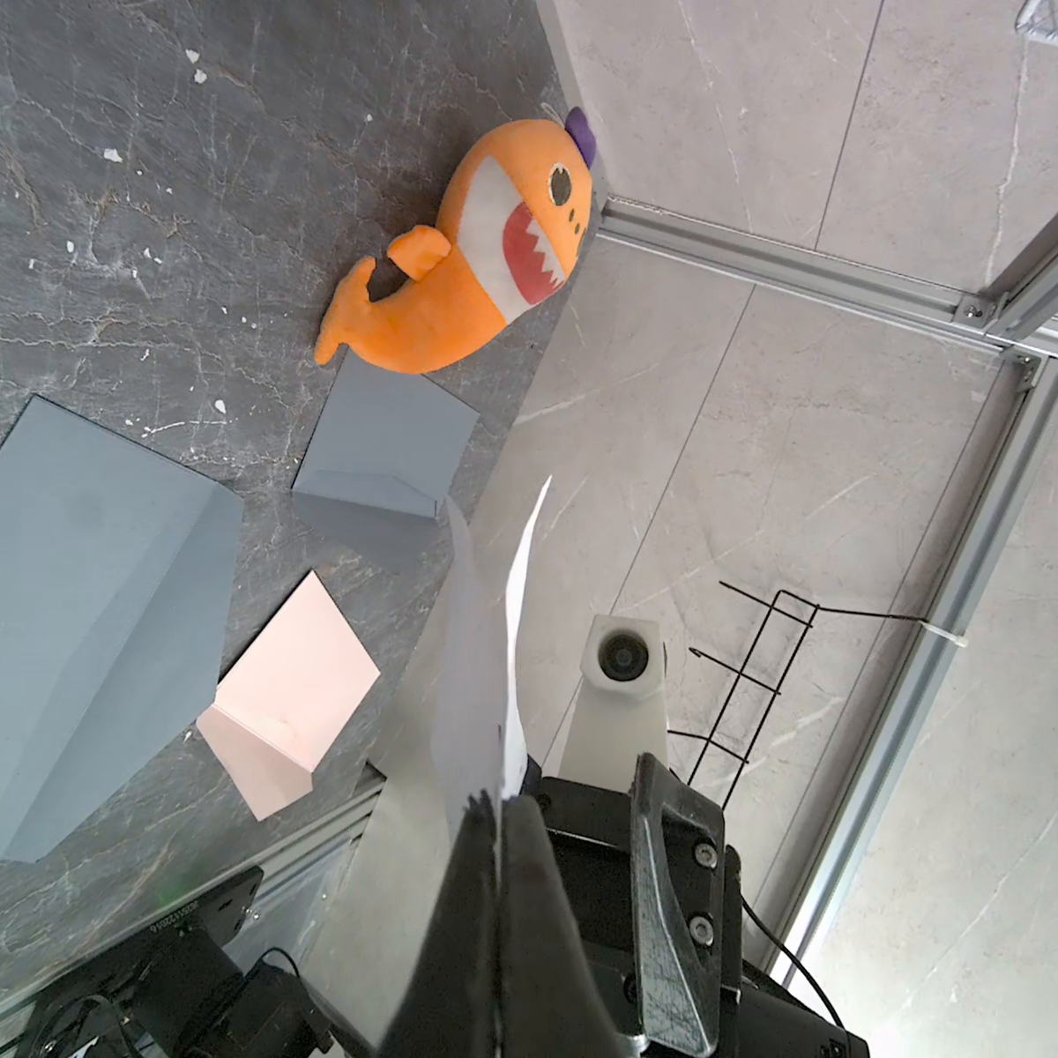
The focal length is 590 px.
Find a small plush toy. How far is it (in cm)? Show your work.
Location: (492, 262)
Opposite edges: (371, 364), (593, 138)
Span in the image = √((593 − 371)² + (364 − 138)²) = 317 px
Actual span ≈ 21.8 cm
Distance from the camera = focal length × actual span ÷ span in the image = 590 × 21.8 ÷ 317 = 40.6 cm
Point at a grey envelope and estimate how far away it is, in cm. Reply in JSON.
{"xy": [39, 666], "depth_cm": 29.6}
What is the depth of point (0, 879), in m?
0.325
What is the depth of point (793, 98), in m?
0.464
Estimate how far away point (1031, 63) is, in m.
0.359
